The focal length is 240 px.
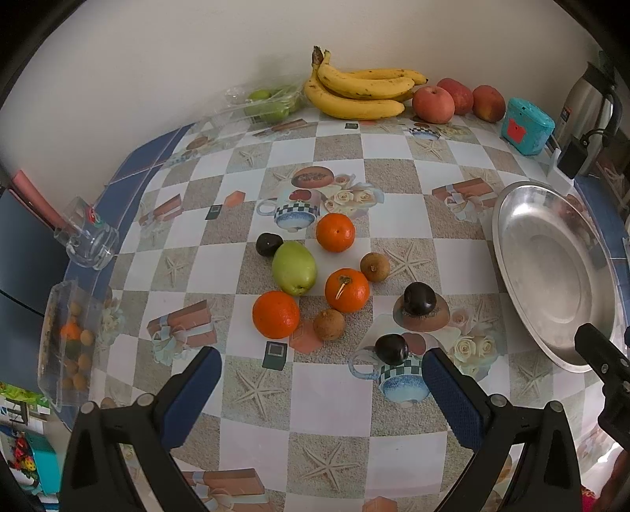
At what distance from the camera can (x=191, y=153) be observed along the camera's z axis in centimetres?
37.9

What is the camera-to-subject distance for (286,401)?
0.186 metres

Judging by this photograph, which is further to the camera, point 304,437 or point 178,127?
point 178,127

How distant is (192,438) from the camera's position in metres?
0.178

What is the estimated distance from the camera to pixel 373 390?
0.180m

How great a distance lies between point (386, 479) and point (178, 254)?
33.8cm

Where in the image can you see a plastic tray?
(65, 343)

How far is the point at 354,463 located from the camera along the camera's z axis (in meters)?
0.156

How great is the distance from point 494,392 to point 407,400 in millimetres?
87

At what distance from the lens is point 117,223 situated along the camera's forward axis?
0.341 meters

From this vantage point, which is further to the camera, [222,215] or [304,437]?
[222,215]

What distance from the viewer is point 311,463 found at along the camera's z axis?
16.0 cm

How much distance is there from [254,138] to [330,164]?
162 mm

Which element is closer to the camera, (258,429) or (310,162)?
(258,429)

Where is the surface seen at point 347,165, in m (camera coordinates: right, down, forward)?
(0.037, -0.145, 0.291)

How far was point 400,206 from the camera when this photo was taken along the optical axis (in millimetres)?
254

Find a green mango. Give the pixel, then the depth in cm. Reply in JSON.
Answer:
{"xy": [294, 268], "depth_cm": 20.2}

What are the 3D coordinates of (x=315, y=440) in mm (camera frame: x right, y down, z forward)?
(-3, 137, 169)

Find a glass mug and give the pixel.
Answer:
(89, 240)

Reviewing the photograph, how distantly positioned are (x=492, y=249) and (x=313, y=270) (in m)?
0.197
